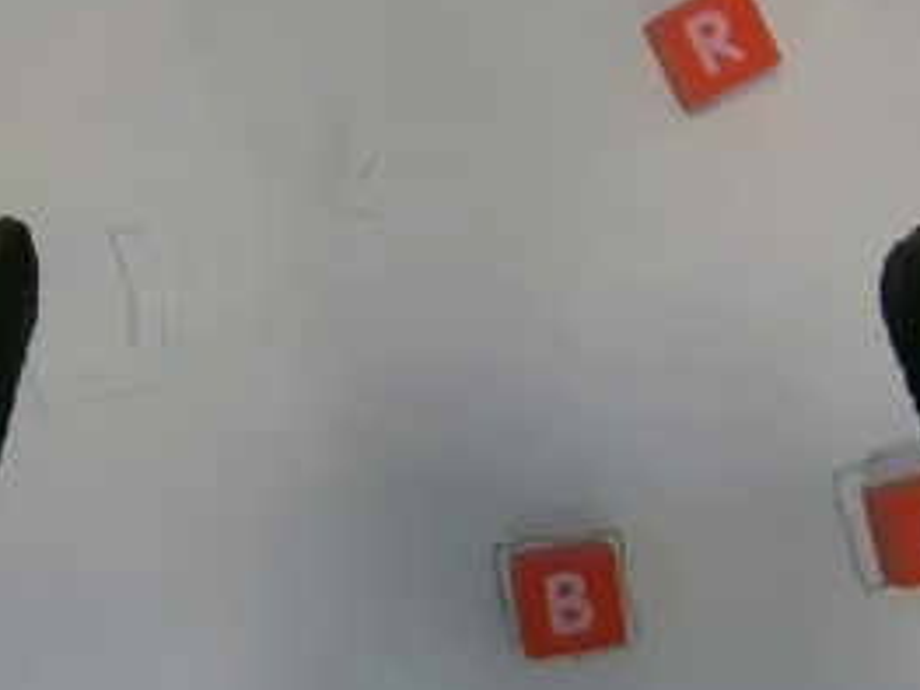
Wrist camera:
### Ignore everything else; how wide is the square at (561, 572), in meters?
0.035 meters

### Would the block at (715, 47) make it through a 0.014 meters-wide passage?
no

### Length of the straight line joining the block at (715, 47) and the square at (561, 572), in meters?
0.162 meters

